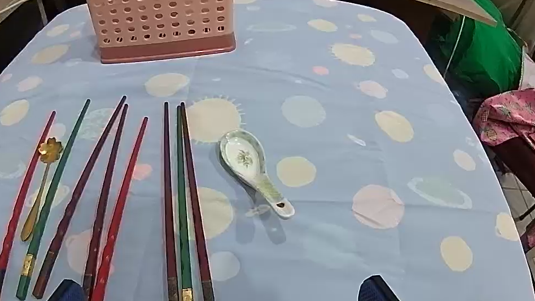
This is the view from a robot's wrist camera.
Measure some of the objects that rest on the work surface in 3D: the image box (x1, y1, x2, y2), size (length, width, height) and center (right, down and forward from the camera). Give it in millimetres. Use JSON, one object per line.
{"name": "white ceramic spoon", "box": [219, 130, 295, 219], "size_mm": [108, 39, 29], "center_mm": [-9, 13, 286]}

